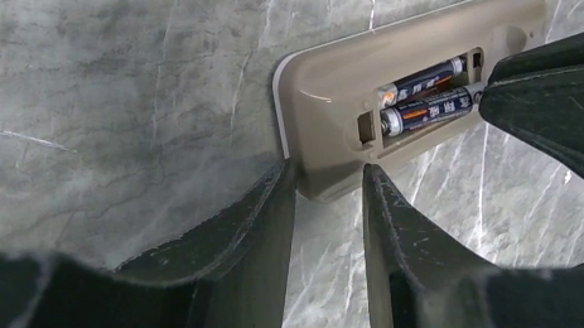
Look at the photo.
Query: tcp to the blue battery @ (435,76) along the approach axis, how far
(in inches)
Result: 1.5 inches
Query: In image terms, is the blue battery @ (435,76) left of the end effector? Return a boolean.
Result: false
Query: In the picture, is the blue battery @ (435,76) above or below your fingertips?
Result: above
